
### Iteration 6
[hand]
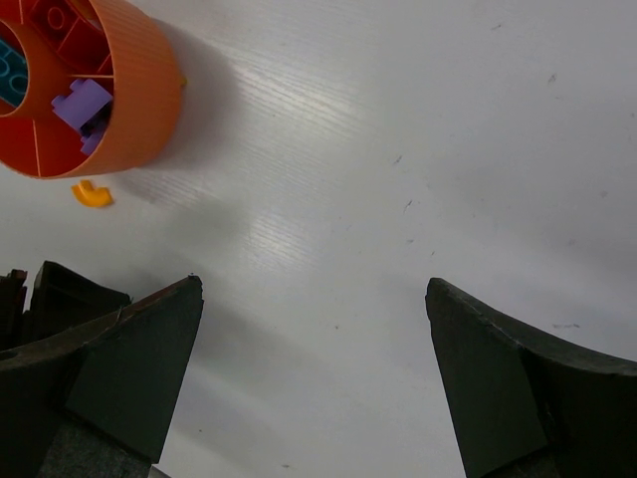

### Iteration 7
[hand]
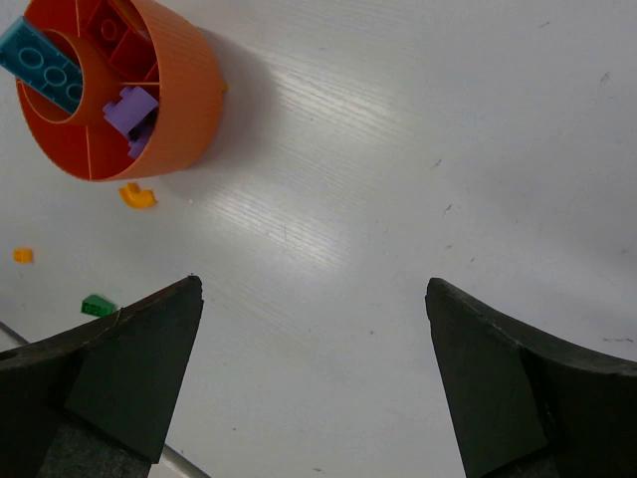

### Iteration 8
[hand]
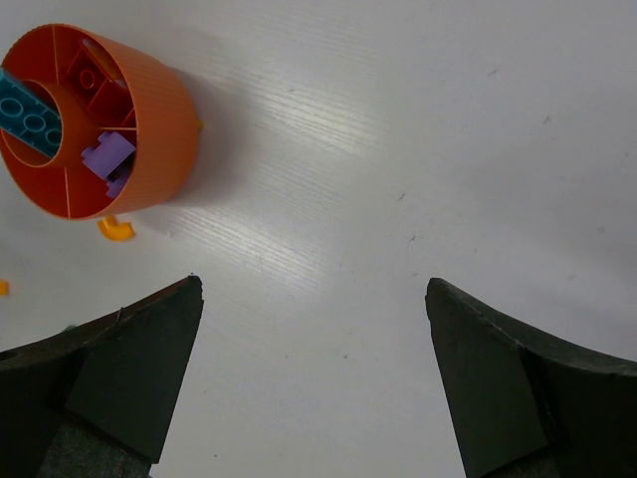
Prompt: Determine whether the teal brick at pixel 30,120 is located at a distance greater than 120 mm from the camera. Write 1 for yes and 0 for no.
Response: 1

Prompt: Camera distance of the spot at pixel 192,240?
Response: about 390 mm

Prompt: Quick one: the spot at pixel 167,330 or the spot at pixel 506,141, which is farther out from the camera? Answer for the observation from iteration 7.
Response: the spot at pixel 506,141

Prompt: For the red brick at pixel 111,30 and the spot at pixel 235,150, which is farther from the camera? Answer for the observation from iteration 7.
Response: the spot at pixel 235,150

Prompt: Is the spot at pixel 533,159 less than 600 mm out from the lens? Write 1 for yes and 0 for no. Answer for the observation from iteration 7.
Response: 1

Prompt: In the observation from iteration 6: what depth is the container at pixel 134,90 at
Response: about 273 mm

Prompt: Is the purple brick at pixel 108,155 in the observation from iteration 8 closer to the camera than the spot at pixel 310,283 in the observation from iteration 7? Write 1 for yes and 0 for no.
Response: 1

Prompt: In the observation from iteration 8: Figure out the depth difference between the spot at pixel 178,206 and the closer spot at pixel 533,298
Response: about 87 mm

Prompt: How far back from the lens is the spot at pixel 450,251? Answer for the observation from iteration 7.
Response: about 307 mm

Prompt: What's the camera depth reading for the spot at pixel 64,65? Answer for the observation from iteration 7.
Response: about 268 mm

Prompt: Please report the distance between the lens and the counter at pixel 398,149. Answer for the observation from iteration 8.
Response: about 320 mm

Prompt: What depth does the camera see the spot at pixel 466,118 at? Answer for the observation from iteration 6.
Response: about 291 mm

